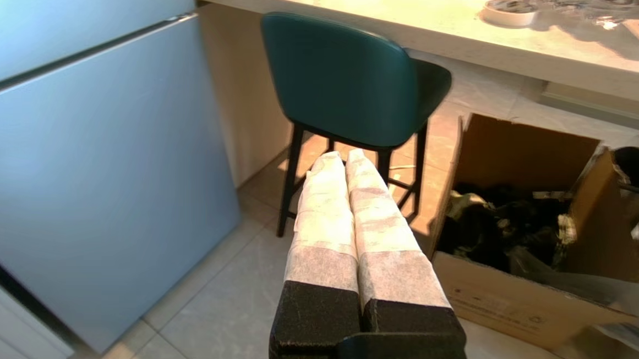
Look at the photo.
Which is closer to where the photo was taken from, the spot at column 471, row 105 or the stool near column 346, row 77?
The nearer one is the stool near column 346, row 77.

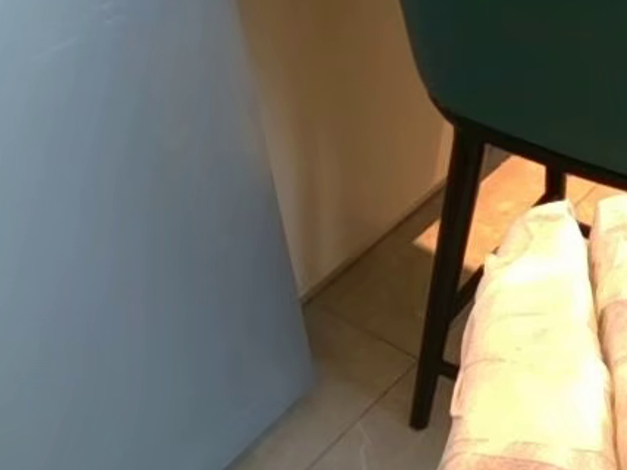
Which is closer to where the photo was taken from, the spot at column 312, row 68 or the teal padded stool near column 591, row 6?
The nearer one is the teal padded stool near column 591, row 6.

